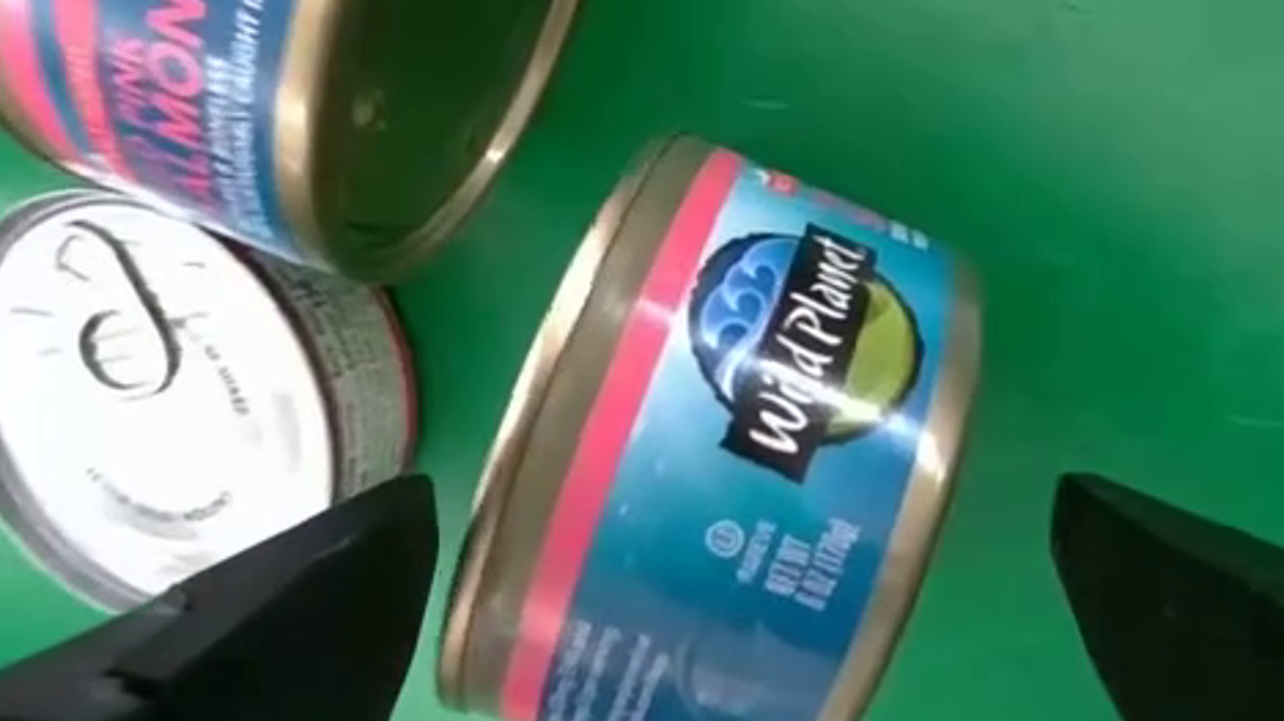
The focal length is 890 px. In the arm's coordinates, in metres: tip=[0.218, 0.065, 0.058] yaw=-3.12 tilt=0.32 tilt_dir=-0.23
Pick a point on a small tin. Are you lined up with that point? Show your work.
Small tin: pixel (725, 453)
Where the gripper would land: (762, 508)
Offset right in the image ≈ 0.000 m
Offset up in the image ≈ 0.015 m
Image right, in the arm's axes = (cos(yaw), sin(yaw)) = (cos(-3.12), sin(-3.12)) = (-1.000, -0.022)
Image up, in the arm's axes = (-sin(yaw), cos(yaw)) = (0.022, -1.000)
Move = offset right * image right + offset up * image up = 0.000 * (-1.000, -0.022) + 0.015 * (0.022, -1.000) = (0.000, -0.015) m
Goal = tip + move = (0.218, 0.065) + (0.000, -0.015) = (0.218, 0.050) m
Distance to move = sqrt(0.000^2 + (-0.015)^2) = 0.015 m
Lined up (within 0.02 m)? 0.015 < 0.02, so yes
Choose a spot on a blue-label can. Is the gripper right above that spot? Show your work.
Blue-label can: pixel (262, 37)
Where the gripper would land: (762, 508)
Offset right in the image ≈ -0.047 m
Offset up in the image ≈ 0.054 m
Image right, in the arm's axes = (cos(yaw), sin(yaw)) = (cos(-3.12), sin(-3.12)) = (-1.000, -0.022)
Image up, in the arm's axes = (-sin(yaw), cos(yaw)) = (0.022, -1.000)
Move = offset right * image right + offset up * image up = -0.047 * (-1.000, -0.022) + 0.054 * (0.022, -1.000) = (0.048, -0.053) m
Goal = tip + move = (0.218, 0.065) + (0.048, -0.053) = (0.266, 0.012) m
Distance to move = sqrt(0.048^2 + (-0.053)^2) = 0.072 m
Lined up (within 0.02 m)? 0.072 >= 0.02, so no
